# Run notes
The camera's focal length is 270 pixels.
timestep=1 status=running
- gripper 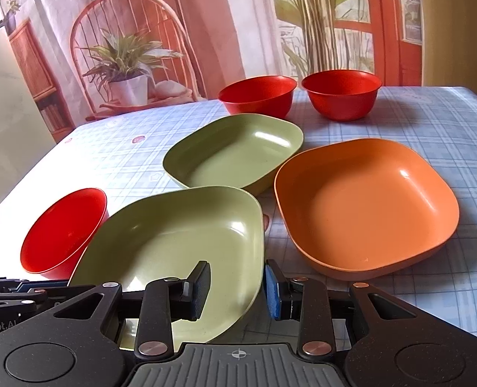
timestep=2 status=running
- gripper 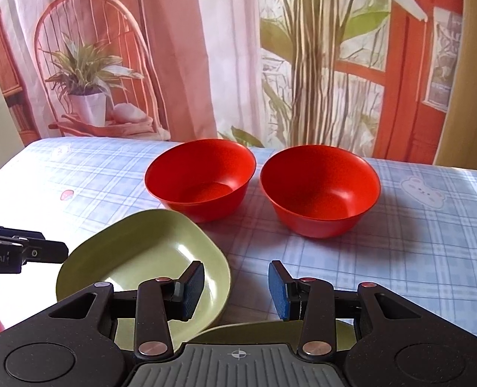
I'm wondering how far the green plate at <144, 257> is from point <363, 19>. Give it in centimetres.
39.9 cm
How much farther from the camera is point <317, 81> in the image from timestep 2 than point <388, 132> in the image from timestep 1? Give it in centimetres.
6.9 cm
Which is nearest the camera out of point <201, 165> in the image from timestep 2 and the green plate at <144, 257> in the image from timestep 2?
the green plate at <144, 257> in the image from timestep 2
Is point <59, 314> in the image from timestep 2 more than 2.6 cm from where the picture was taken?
yep
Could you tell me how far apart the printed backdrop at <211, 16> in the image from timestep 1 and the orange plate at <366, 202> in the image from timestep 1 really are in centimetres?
51.6 cm
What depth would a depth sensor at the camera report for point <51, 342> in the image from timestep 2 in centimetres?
4.9 cm
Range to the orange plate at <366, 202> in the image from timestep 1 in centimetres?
23.5 cm
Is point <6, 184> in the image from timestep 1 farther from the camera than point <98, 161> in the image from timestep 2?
yep
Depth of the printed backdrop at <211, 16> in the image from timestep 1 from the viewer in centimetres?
51.9 cm
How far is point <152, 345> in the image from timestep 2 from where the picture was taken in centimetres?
5.6 cm
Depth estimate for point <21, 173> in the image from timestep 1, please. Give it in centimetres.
98.3 cm
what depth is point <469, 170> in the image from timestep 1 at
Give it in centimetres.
23.4 cm
